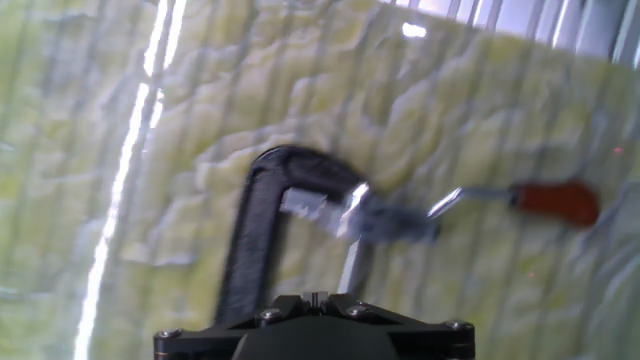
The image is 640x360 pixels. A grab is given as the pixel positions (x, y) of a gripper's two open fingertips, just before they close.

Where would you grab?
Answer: [[537, 226], [551, 169]]

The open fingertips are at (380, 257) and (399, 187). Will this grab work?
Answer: Yes

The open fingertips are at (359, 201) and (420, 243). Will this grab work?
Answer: No

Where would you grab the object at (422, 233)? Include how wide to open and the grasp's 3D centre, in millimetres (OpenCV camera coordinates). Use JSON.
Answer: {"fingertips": [[374, 250], [389, 186]], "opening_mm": 58, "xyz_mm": [52, 38, 396]}

